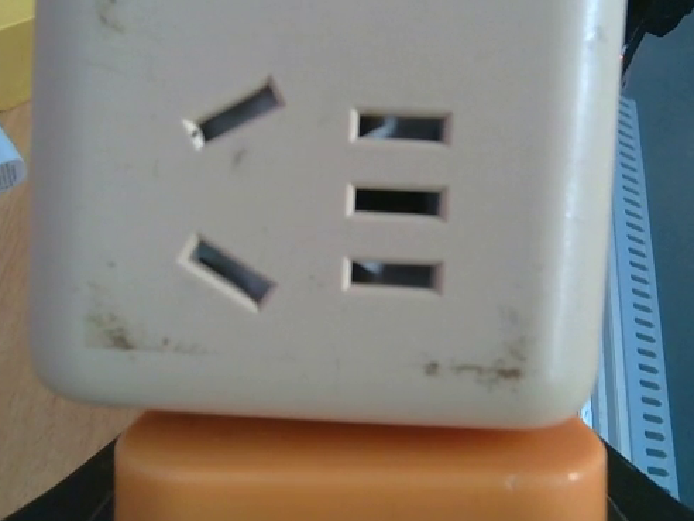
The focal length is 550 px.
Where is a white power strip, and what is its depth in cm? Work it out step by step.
Pixel: (326, 106)
Endpoints: (34, 141), (612, 159)
Size in the image = √((612 − 34)² + (159 − 141)²) = 578 px
True size ≈ 5.2 cm
Depth = focal length × true size / size in the image = 550 × 5.2 / 578 = 4.9 cm
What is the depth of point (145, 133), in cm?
4.7
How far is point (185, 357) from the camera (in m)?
0.049
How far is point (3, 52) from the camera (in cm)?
22.2
